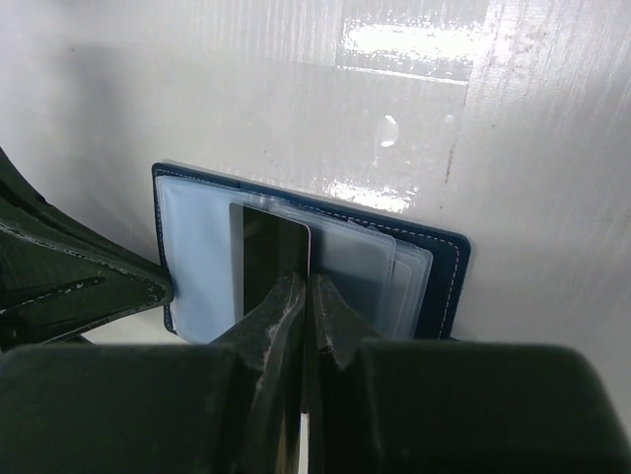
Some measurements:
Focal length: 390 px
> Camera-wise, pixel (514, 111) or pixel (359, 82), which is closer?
pixel (514, 111)
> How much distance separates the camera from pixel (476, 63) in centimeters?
11.8 centimeters
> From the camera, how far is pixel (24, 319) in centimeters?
18.6 centimeters
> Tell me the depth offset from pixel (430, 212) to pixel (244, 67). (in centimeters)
2.4 centimeters
